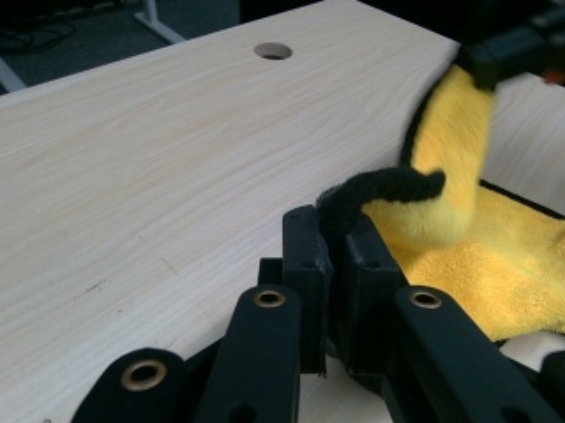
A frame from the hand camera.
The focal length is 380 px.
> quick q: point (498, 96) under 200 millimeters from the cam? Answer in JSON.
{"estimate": false}
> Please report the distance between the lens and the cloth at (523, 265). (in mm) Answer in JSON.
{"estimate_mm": 267}
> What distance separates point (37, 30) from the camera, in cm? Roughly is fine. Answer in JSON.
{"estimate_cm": 189}
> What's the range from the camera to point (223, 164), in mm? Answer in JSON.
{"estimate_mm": 339}
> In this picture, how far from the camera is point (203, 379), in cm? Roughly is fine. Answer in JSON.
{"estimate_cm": 6}
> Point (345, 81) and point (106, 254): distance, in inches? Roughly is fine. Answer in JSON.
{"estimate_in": 13}
